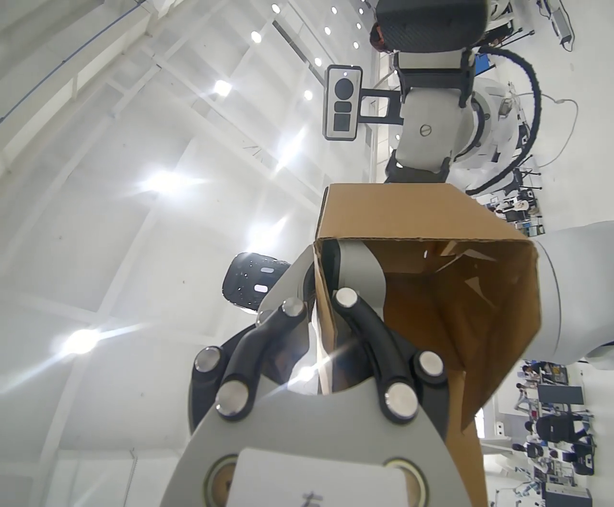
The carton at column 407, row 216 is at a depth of ten centimetres.
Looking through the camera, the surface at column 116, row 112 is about three hundred two centimetres away.
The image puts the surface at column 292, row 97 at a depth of four hundred sixty-four centimetres.
